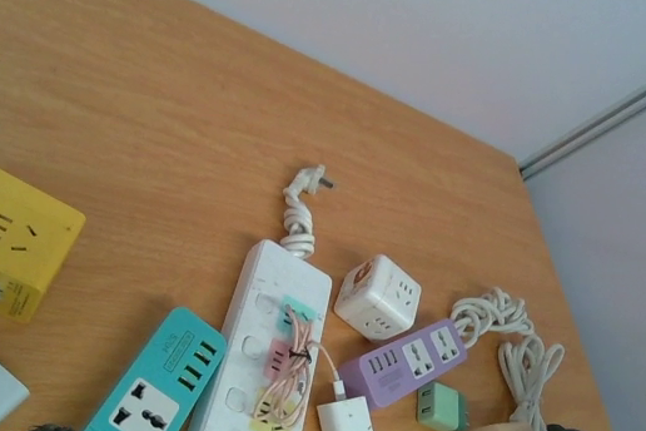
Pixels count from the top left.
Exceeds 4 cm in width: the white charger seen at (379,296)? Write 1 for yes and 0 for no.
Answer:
1
